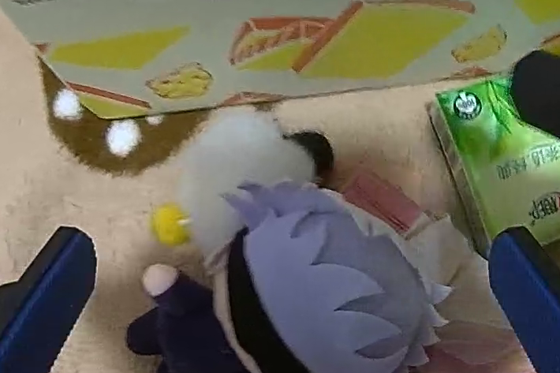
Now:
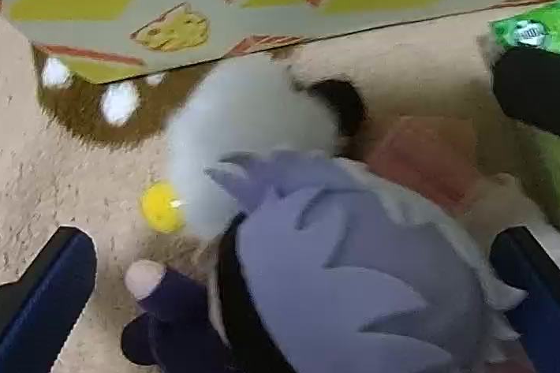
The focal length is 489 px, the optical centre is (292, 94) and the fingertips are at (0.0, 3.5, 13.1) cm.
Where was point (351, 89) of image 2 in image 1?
[323, 139]
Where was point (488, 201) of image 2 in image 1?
[427, 230]
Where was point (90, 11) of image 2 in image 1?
[119, 61]
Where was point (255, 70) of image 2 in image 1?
[254, 120]
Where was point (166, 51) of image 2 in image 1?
[170, 98]
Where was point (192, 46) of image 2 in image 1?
[193, 96]
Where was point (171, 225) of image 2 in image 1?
[177, 238]
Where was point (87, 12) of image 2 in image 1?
[116, 61]
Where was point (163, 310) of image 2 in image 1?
[174, 305]
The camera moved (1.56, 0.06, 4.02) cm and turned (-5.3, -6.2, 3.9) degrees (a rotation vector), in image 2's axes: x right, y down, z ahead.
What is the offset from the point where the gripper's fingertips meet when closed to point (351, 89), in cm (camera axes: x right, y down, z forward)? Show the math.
Same point in image 1: (323, 139)
Lens distortion: small
Without the rotation = (323, 139) rotated by (5.3, 6.2, -3.9) degrees = (378, 90)
Shift in x = 378 - 351 = 27 px
Pixels from centre = 378 - 292 = 86 px
Depth = (focal length * move right - pixels from centre * move ahead) / shift = (489 * 1.56 - 86 * 4.02) / 27 = (762.84 - 345.72) / 27 = 417.12 / 27 = 15.4 cm
Right of the camera = (x - centre x) * depth / focal length = (351 - 292) * 15.4 / 489 = 1.9 cm
Down from the camera = (y - centre y) * depth / focal length = (89 - 94) * 15.4 / 489 = -0.2 cm
Offset = (right, down, depth) - fingertips = (1.9, -0.2, 15.4) - (0.0, 3.5, 13.1) = (1.9, -3.7, 2.3) cm
Would closing now pinch that exact spot? no
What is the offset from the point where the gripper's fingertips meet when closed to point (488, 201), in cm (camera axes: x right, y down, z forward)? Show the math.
Same point in image 1: (427, 230)
Lens distortion: noticeable, but triangulation still works here
Without the rotation = (427, 230) rotated by (5.3, 6.2, -3.9) degrees = (490, 175)
Shift in y = 175 - 201 = -26 px
Pixels from centre = 175 - 94 = 81 px
Depth = (focal length * move down - pixels from centre * move ahead) / shift = (489 * 0.06 - 81 * 4.02) / (-26) = (29.34 - 325.62) / (-26) = -296.28 / (-26) = 11.4 cm
Right of the camera ≈ 4.9 cm
Down from the camera ≈ 2.7 cm
Offset = (right, down, depth) - fingertips = (4.9, 2.7, 11.4) - (0.0, 3.5, 13.1) = (4.9, -0.8, -1.7) cm
Would closing now pinch that exact spot? maybe
